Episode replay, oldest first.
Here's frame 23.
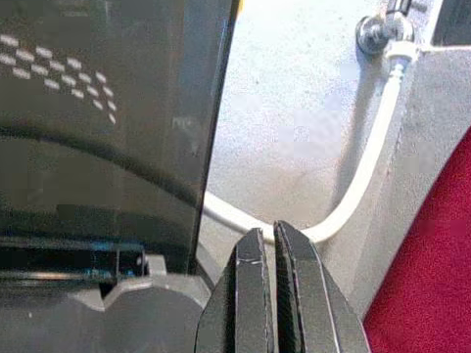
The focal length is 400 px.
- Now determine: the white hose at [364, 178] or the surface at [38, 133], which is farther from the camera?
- the white hose at [364, 178]
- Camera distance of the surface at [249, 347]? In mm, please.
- about 71 mm
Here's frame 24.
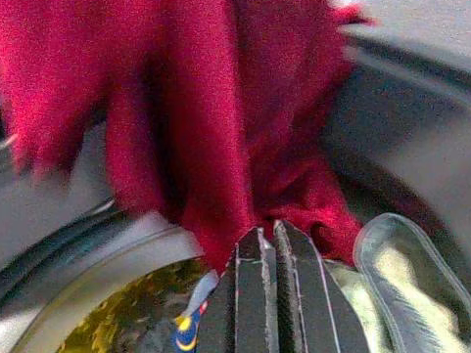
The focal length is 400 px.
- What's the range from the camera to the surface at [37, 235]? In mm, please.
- about 283 mm
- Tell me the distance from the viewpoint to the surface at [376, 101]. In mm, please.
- about 244 mm
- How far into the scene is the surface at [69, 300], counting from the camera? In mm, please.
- about 364 mm
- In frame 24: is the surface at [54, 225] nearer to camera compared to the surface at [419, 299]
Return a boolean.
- false
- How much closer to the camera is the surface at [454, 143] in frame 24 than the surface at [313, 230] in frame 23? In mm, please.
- 319 mm
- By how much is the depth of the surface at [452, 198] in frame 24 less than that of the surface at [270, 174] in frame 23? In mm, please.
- 414 mm
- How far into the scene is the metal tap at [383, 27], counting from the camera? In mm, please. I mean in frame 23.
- about 632 mm
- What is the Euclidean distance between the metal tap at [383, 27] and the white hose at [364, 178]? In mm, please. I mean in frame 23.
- about 241 mm
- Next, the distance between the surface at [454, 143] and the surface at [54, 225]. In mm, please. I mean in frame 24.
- about 263 mm
